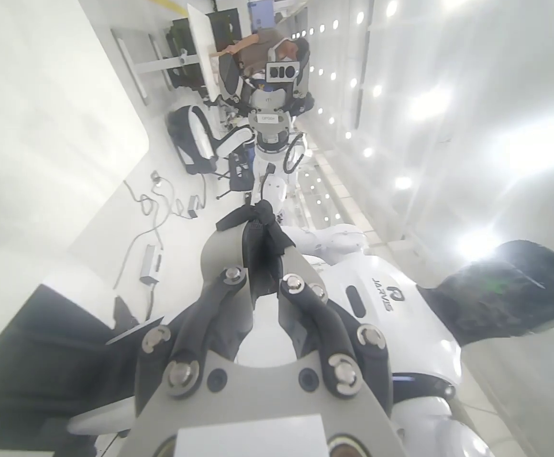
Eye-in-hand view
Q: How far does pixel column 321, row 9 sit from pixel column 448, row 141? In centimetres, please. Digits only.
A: 471.8
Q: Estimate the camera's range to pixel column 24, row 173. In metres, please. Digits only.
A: 0.288
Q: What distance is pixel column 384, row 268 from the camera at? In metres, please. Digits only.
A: 0.493
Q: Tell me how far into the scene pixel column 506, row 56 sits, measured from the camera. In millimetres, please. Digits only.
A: 2634
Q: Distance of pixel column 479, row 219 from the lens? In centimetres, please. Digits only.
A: 325.3
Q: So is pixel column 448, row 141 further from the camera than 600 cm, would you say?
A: no
